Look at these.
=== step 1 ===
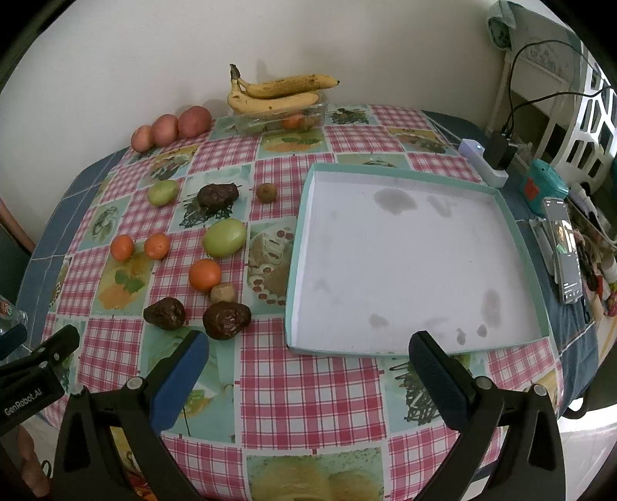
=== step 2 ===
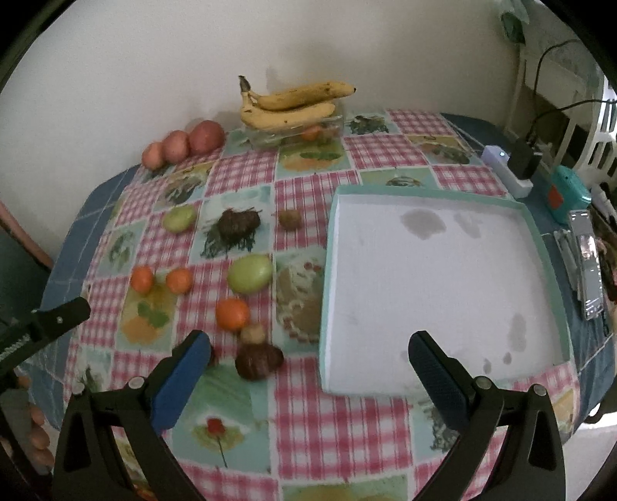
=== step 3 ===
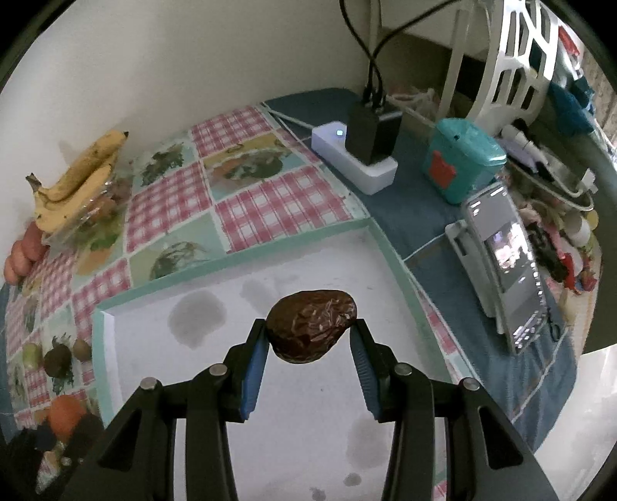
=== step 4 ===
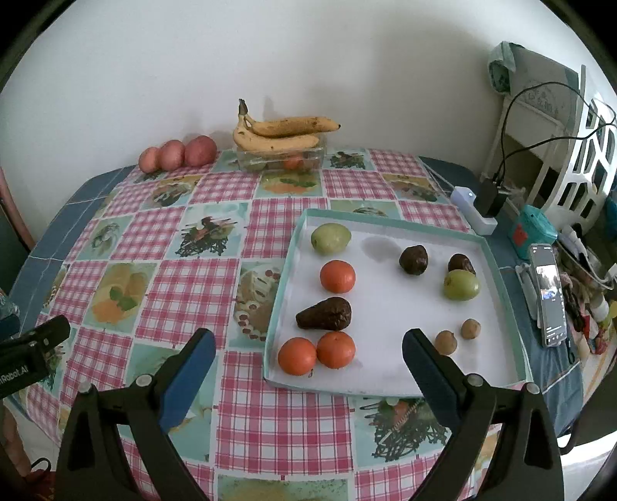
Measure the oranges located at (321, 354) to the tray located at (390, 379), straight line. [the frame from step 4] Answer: Roughly 78 mm.
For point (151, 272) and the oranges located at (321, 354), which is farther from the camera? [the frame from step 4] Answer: Point (151, 272).
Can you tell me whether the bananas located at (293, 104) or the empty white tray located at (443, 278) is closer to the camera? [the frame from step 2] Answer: The empty white tray.
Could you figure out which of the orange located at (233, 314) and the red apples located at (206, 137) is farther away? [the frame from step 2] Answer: The red apples.
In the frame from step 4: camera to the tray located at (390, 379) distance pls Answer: Roughly 207 mm.
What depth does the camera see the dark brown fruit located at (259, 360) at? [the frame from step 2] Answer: Roughly 197 mm.
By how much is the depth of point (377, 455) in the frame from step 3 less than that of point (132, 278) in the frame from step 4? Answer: 143 mm.
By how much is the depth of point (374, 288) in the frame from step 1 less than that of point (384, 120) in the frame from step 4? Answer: 261 mm.
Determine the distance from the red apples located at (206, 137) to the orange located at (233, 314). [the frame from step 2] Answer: Roughly 396 mm.
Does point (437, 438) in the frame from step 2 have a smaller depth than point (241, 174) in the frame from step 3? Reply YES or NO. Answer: YES.
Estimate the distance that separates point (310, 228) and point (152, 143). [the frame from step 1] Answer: Roughly 501 mm.
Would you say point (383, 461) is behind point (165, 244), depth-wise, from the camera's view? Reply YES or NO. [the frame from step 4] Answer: NO.
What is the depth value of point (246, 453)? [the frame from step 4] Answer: Roughly 158 mm.
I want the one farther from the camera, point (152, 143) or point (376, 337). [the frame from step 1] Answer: Point (152, 143).
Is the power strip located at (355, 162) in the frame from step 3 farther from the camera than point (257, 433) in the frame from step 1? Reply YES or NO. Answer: YES.
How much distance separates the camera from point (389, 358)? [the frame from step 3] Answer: Roughly 84 mm.
